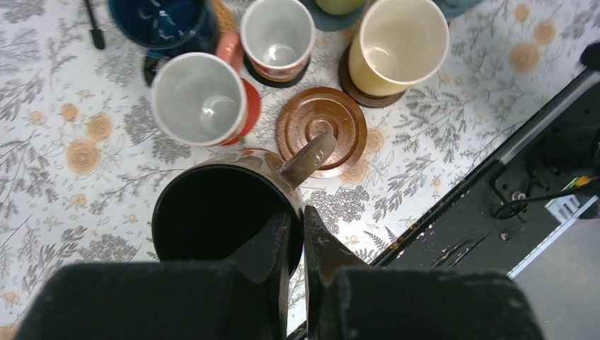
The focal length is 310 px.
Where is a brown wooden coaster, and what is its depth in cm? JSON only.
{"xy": [321, 110], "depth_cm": 36.7}
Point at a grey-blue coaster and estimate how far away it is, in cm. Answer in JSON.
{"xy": [330, 23], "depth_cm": 36.9}
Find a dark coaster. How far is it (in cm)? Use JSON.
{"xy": [373, 102], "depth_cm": 37.1}
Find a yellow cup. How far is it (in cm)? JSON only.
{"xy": [400, 42], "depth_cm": 33.1}
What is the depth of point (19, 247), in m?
0.365
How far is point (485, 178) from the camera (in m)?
0.388
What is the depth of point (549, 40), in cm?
38.4
